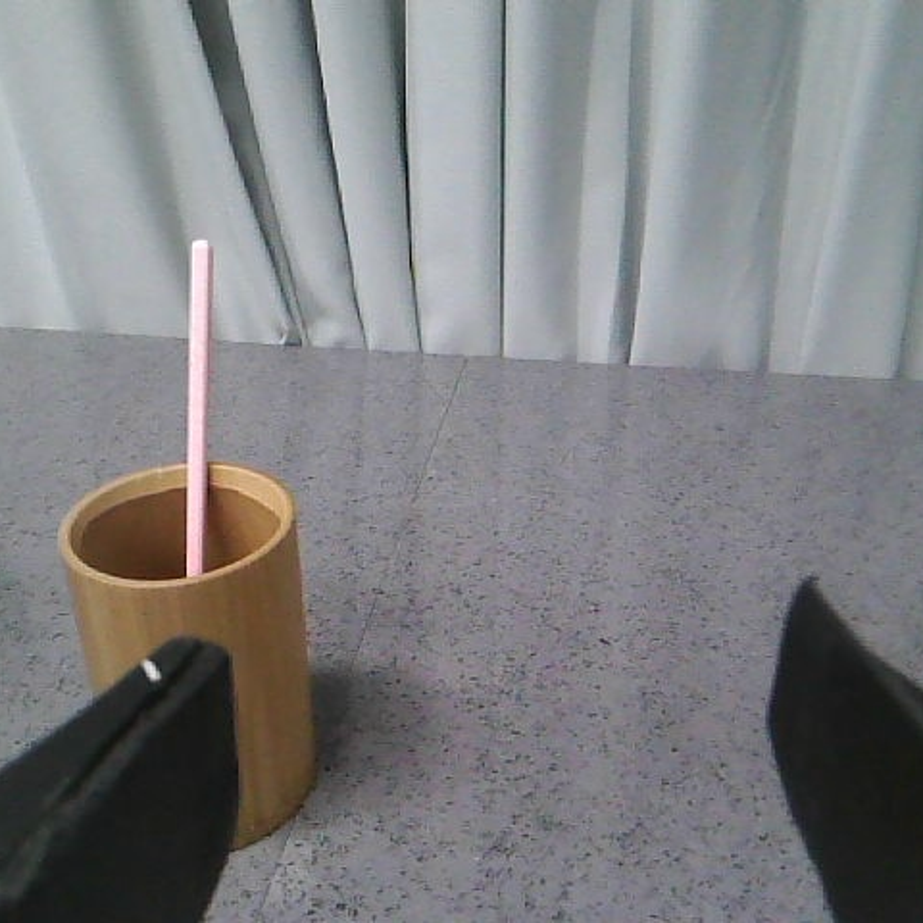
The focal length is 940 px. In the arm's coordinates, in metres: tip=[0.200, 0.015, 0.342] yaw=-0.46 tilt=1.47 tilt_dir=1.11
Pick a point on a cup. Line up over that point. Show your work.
Cup: pixel (124, 533)
Going straight down, the gripper lands: below the image
Error right in the image ≈ -0.145 m
Error up in the image ≈ 0.224 m
Image right, in the arm's axes = (cos(yaw), sin(yaw)) = (cos(-0.46), sin(-0.46)) = (0.896, -0.444)
Image up, in the arm's axes = (-sin(yaw), cos(yaw)) = (0.444, 0.896)
Move = error right × image right + error up × image up = -0.145 × (0.896, -0.444) + 0.224 × (0.444, 0.896) = (-0.030, 0.265) m
Target = tip + move = (0.200, 0.015) + (-0.030, 0.265) = (0.170, 0.280) m
Distance to move = √((-0.030)² + 0.265²) = 0.267 m
Already lined up (within 0.02 m)? 0.267 ≥ 0.02, so no
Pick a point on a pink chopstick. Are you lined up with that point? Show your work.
Pink chopstick: pixel (200, 254)
Going straight down, the gripper lands: below the image
Error right in the image ≈ -0.113 m
Error up in the image ≈ 0.275 m
Image right, in the arm's axes = (cos(yaw), sin(yaw)) = (cos(-0.46), sin(-0.46)) = (0.896, -0.444)
Image up, in the arm's axes = (-sin(yaw), cos(yaw)) = (0.444, 0.896)
Move = error right × image right + error up × image up = -0.113 × (0.896, -0.444) + 0.275 × (0.444, 0.896) = (0.021, 0.297) m
Target = tip + move = (0.200, 0.015) + (0.021, 0.297) = (0.221, 0.312) m
Distance to move = √(0.021² + 0.297²) = 0.298 m
Lined up (within 0.02 m)? 0.298 ≥ 0.02, so no
